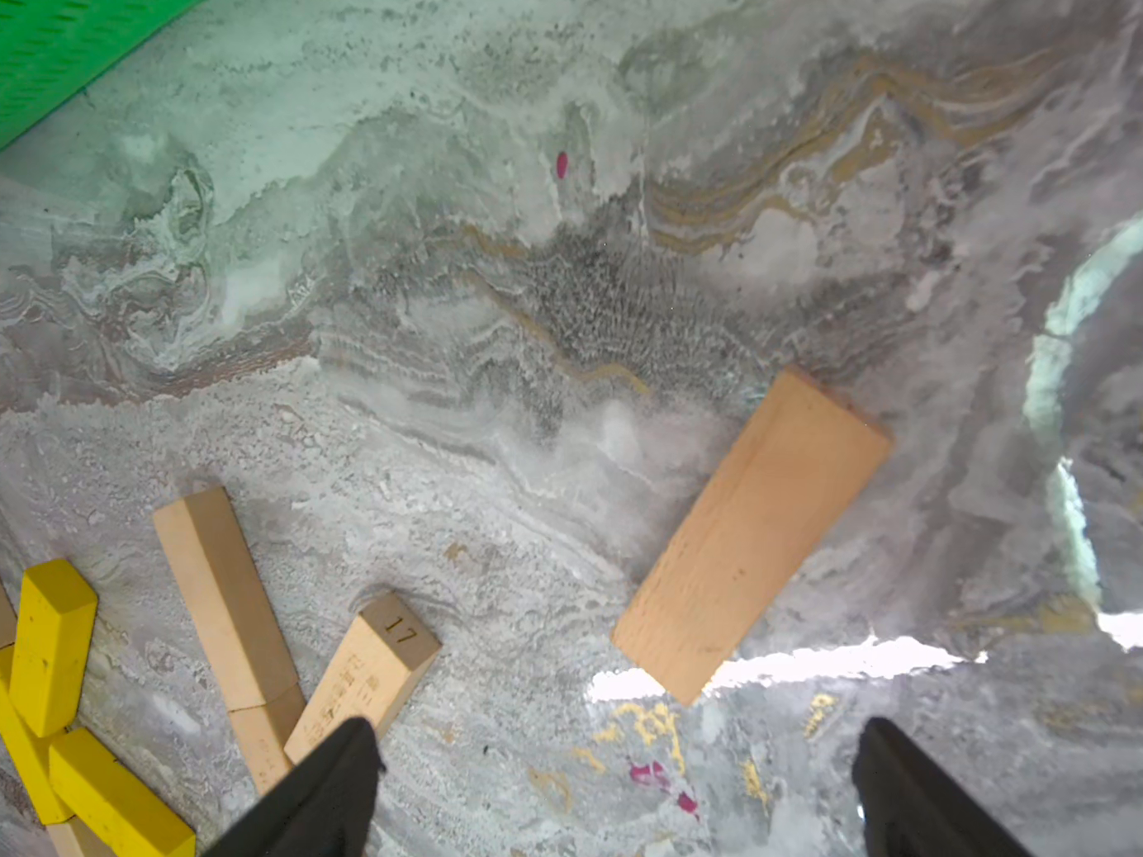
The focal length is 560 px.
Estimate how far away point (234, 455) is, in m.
0.202
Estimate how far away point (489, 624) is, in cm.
17.0
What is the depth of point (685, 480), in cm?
13.6
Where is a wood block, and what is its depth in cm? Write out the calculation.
Location: (751, 543)
Edge pixels: (647, 673), (841, 403)
Apparent size = sqrt((841 - 647)^2 + (673 - 403)^2) = 332 px
True size: about 7.3 cm
Distance from the camera = focal length * true size / apparent size = 560 * 7.3 / 332 = 12.3 cm
